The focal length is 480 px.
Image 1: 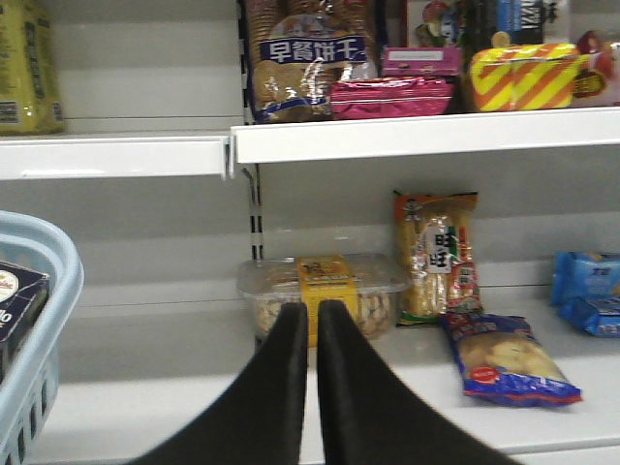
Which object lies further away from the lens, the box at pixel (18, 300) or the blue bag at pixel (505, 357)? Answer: blue bag
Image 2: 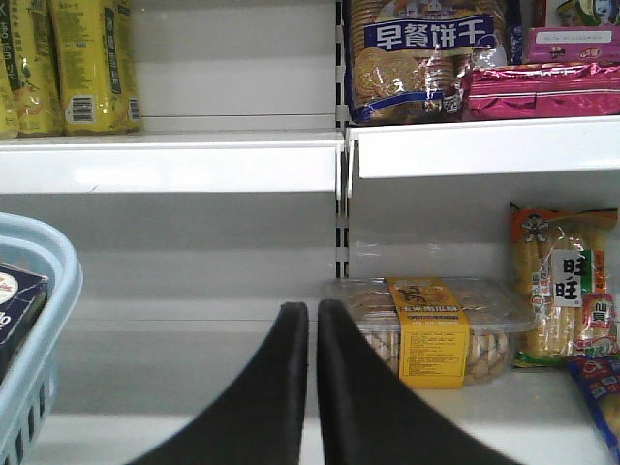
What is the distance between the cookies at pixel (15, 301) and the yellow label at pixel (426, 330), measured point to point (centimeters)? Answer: 37.9
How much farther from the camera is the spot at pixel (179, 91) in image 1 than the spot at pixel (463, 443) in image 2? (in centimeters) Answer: 65.0
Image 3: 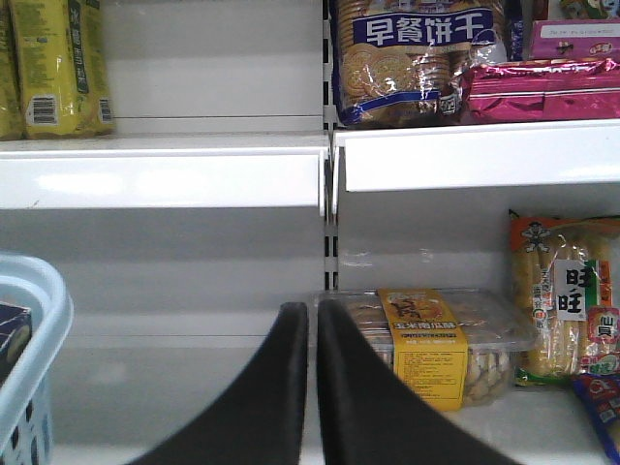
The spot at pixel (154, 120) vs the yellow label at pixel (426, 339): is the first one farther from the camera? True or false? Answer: True
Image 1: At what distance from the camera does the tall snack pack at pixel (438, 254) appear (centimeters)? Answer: 70.9
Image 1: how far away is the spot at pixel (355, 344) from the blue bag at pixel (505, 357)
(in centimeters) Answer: 50.7
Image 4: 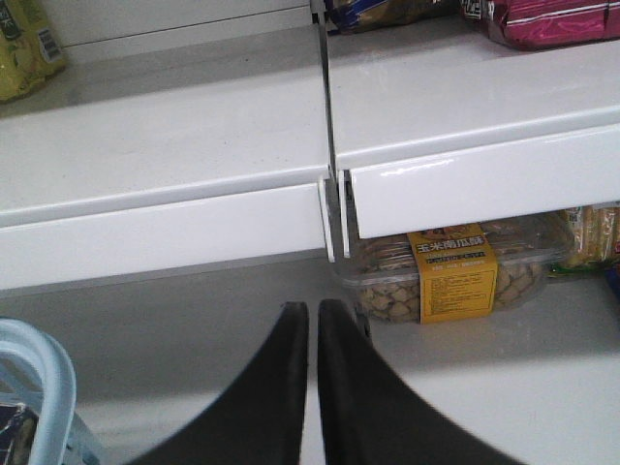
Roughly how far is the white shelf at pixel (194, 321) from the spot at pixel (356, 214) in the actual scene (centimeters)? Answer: 43.0
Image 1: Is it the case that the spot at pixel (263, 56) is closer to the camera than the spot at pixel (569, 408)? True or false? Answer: False
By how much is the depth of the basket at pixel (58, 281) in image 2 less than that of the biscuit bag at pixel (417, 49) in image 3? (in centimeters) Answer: 17.6
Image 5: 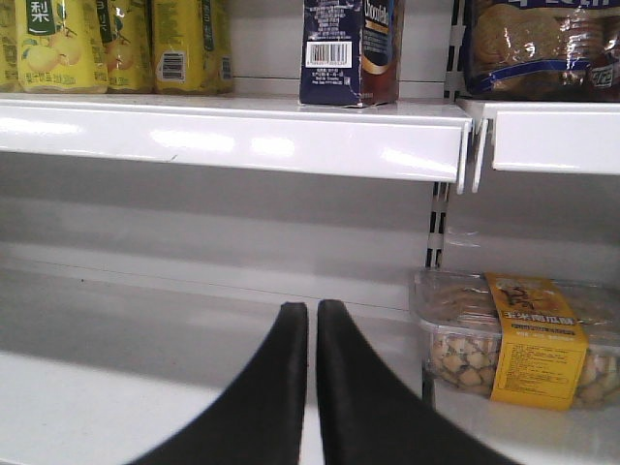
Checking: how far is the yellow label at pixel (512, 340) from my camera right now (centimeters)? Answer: 43.9
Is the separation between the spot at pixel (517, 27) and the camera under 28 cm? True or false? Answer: False
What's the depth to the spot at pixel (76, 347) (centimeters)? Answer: 58.8
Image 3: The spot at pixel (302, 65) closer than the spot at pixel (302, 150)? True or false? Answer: False
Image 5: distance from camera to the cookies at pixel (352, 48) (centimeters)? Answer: 29.7
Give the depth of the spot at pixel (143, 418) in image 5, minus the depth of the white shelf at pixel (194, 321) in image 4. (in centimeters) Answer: -11.6
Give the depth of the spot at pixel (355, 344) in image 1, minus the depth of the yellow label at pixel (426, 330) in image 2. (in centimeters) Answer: -41.2
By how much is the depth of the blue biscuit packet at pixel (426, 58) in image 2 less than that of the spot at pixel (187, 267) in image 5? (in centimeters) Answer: 19.2
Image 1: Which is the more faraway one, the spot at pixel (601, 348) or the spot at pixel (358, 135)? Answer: spot at pixel (601, 348)
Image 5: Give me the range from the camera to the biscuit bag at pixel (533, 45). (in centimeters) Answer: 43.0
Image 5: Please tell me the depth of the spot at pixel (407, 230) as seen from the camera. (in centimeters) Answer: 60.6
